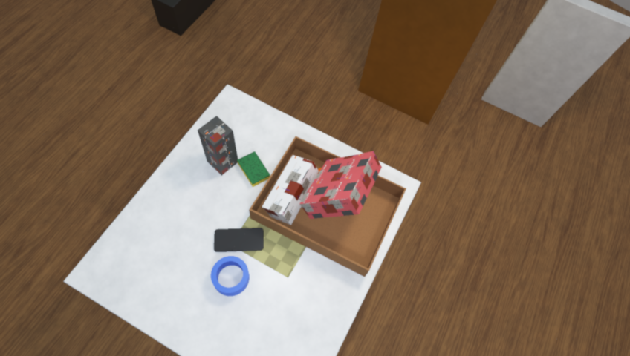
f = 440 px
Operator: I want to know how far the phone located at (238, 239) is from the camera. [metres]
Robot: 1.34
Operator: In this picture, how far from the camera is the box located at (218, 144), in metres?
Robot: 1.29
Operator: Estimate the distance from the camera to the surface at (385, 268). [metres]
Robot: 2.21
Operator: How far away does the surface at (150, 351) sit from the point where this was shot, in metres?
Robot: 1.96
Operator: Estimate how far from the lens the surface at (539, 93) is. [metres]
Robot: 2.47
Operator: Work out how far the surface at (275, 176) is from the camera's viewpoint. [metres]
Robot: 1.41
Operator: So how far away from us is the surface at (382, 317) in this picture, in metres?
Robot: 2.10
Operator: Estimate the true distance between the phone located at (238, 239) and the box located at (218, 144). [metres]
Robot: 0.30
